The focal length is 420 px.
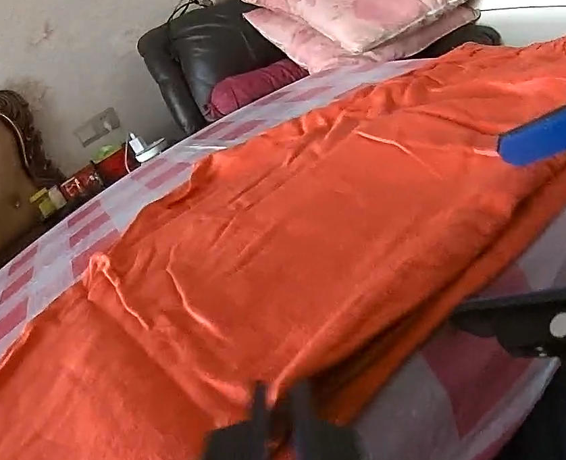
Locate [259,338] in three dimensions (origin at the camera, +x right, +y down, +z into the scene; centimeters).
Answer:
(-0.9, 4.1, 15.5)

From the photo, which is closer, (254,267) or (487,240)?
(487,240)

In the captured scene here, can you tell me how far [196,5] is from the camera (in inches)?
56.00

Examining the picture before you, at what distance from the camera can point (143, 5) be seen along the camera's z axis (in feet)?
4.74

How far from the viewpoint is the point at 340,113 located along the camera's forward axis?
320mm

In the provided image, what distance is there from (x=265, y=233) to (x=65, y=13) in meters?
1.65

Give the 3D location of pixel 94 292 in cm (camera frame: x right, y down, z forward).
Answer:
(-12.3, 3.8, 25.0)

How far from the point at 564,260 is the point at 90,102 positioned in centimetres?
168.3

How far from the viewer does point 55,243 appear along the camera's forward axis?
494mm

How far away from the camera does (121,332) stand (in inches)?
7.75

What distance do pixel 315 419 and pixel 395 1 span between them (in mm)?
1068

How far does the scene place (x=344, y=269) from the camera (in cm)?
17.1

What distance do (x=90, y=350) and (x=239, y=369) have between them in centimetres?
10.1

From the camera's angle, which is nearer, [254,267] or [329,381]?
[329,381]

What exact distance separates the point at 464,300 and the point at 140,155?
4.467 ft

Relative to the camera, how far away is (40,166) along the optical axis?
141.2 centimetres

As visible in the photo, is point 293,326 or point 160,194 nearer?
point 293,326

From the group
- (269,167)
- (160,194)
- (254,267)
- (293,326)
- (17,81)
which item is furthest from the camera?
(17,81)

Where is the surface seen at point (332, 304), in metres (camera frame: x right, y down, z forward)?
(0.019, 0.028, 0.155)

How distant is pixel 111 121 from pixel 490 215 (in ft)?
5.38

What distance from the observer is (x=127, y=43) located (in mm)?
1472

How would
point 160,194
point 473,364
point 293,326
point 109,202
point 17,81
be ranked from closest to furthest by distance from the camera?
point 473,364 < point 293,326 < point 160,194 < point 109,202 < point 17,81

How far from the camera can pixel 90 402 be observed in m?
0.16
